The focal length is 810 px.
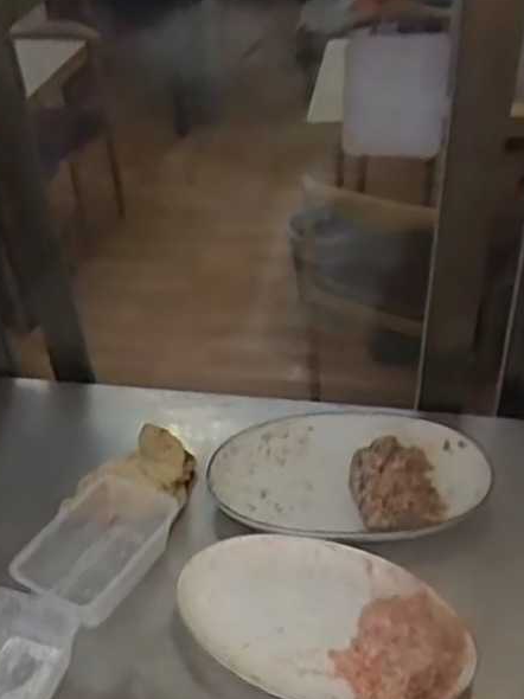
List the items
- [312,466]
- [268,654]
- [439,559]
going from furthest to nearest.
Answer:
[312,466], [439,559], [268,654]

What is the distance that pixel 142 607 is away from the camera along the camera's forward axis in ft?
2.664

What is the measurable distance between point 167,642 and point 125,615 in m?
0.085

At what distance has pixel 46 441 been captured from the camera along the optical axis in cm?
120.9

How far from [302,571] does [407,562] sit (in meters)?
0.108

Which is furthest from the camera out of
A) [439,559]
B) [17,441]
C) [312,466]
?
[17,441]

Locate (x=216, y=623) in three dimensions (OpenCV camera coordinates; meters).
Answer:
(-0.045, 0.270, 0.772)

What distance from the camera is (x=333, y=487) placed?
0.926 metres

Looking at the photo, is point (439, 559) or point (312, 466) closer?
point (439, 559)

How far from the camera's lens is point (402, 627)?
2.396 feet

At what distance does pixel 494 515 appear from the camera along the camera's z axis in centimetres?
90.2

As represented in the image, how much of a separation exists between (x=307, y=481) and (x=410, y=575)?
0.618 feet

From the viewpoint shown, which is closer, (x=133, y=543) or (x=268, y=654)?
(x=268, y=654)

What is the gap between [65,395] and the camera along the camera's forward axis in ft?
3.791

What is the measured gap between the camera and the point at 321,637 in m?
0.763

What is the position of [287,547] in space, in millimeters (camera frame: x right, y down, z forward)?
(27, 212, 848)

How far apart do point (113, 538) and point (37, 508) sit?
0.408 metres

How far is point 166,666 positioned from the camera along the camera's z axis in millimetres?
731

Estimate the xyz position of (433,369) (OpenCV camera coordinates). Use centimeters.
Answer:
(22.3, 2.9, 108.3)

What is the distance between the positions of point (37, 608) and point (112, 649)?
8.6cm

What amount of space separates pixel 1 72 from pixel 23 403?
1.559 feet

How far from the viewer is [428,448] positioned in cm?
96.1
